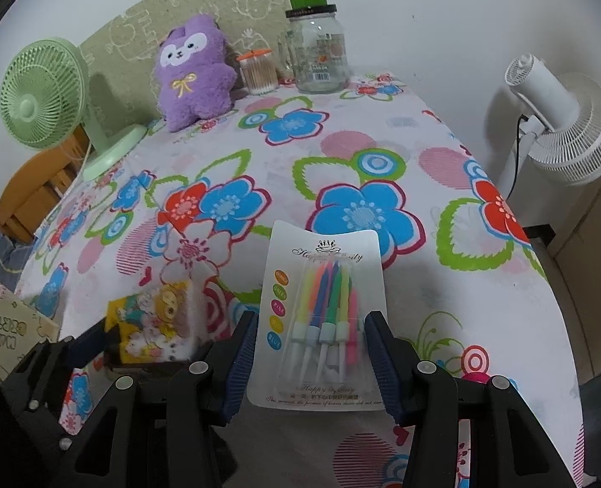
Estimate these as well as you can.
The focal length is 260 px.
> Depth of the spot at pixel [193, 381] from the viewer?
67 mm
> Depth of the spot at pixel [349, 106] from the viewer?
294 mm
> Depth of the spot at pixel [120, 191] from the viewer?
291 mm
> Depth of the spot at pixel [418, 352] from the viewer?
115 mm
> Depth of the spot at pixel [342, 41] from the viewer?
287 mm
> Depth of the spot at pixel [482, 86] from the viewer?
404 mm
